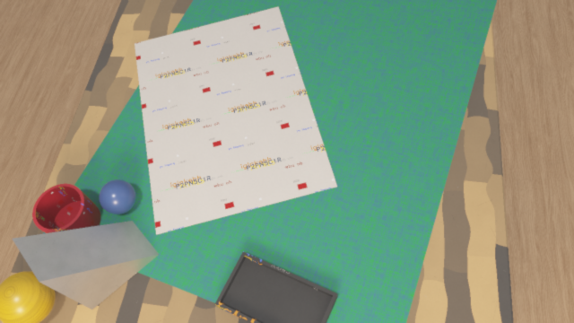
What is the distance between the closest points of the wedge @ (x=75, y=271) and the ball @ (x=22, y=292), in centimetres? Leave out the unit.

1.3

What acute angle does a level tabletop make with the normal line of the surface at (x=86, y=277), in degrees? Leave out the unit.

0

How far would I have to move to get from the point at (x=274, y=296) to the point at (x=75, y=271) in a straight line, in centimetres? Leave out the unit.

19.3

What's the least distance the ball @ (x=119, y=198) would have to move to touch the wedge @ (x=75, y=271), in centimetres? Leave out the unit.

1.0

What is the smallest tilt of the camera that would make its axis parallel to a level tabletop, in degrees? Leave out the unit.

60

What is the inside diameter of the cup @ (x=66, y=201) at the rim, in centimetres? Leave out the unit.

5.1

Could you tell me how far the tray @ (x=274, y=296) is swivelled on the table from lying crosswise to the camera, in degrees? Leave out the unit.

26

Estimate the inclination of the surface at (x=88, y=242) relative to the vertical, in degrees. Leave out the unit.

40

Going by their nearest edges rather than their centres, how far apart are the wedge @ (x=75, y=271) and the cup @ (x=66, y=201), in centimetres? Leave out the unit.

1.6

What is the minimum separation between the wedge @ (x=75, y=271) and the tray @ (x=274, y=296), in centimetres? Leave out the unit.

8.8

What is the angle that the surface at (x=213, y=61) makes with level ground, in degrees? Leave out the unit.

0

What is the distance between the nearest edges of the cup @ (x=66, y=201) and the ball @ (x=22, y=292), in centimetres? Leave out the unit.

4.0

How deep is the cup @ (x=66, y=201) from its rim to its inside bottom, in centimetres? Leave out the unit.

3.8

